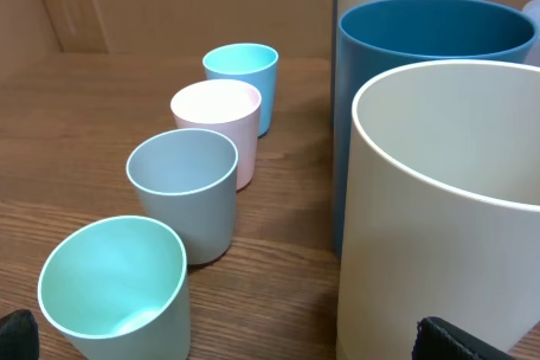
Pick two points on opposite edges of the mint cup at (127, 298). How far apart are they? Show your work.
True span ≈ 7.0 cm
Endpoints: (78, 349), (181, 243)
Span in pixels = √((181 - 78)² + (349 - 243)²) = 148 px
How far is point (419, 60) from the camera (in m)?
0.161
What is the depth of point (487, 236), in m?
0.098
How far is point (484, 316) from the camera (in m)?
0.120
